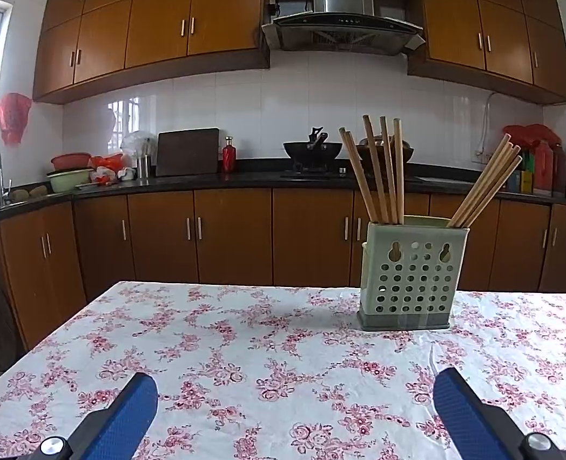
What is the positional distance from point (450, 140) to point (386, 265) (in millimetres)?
1974

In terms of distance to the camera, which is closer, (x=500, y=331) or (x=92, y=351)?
(x=92, y=351)

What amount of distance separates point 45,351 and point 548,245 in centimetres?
215.8

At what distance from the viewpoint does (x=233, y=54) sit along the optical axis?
1.681 meters

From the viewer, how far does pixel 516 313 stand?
44.0cm

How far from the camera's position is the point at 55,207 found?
58.52 inches

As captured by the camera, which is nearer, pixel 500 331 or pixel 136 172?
pixel 500 331

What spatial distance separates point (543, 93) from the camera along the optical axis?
5.158ft

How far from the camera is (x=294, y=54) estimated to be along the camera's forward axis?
6.417ft

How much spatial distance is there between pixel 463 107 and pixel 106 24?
2391 millimetres

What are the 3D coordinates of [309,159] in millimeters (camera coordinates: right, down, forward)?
(137, -372, 1719)

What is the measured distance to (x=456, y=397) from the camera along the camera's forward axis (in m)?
0.083

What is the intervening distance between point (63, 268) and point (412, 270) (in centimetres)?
178.7

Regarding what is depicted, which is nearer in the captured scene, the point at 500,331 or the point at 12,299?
the point at 500,331

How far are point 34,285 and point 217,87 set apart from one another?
1593 millimetres

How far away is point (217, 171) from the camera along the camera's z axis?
6.744 feet

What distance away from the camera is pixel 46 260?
4.572 feet

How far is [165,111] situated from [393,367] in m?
2.203

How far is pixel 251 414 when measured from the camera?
0.846 ft

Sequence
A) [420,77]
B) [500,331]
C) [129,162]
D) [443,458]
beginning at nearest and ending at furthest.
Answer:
1. [443,458]
2. [500,331]
3. [420,77]
4. [129,162]

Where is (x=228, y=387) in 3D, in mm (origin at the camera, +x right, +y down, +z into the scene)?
(-55, 152, 297)

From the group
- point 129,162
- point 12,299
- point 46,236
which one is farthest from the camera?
point 129,162

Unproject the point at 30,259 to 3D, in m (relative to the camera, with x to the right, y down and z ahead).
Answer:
(-1.232, 0.092, 1.280)
